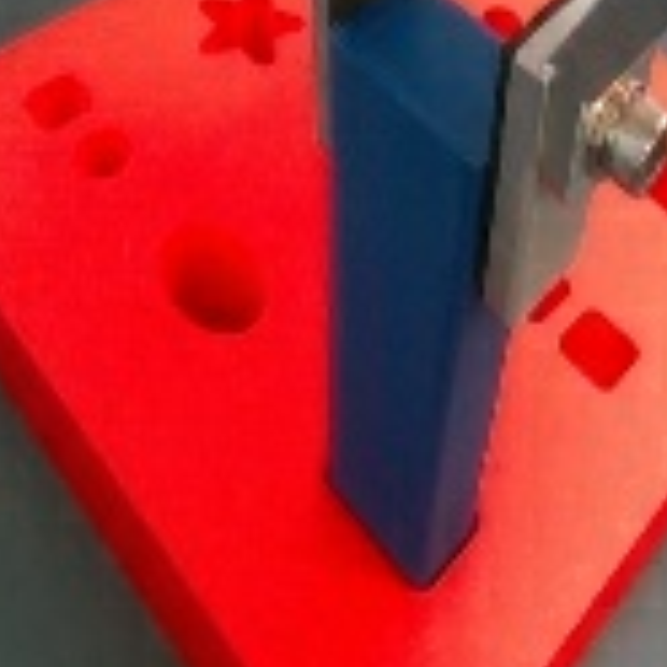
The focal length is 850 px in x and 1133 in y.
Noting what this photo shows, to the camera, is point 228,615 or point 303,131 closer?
point 228,615

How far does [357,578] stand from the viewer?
0.20 m

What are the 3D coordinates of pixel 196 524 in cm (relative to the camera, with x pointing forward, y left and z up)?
(20.4, 3.3, -3.4)

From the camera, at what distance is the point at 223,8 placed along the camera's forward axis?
31.3cm

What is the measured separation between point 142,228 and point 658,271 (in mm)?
156

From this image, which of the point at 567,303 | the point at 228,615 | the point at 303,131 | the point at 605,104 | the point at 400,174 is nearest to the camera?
the point at 605,104

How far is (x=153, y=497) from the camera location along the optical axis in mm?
206

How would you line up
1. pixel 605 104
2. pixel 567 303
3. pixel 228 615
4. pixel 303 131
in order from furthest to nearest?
pixel 303 131
pixel 567 303
pixel 228 615
pixel 605 104

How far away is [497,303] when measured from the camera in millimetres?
132

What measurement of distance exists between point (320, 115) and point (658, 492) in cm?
12.6

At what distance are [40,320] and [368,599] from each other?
0.11 meters

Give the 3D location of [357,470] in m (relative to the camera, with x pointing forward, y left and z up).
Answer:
(0.189, -0.006, -0.023)

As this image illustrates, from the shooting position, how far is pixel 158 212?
25.5 centimetres

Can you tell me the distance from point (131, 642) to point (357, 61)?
0.16m

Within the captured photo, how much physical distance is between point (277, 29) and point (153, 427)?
143 millimetres

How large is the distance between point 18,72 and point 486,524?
0.19 m

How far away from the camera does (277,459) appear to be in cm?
21.4

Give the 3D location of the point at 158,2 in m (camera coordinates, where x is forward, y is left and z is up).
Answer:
(0.307, 0.062, 0.089)

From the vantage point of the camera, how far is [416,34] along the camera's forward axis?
0.13 meters

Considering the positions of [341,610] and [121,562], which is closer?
[341,610]

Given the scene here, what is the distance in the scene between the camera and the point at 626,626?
247 mm

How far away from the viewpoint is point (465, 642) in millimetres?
192
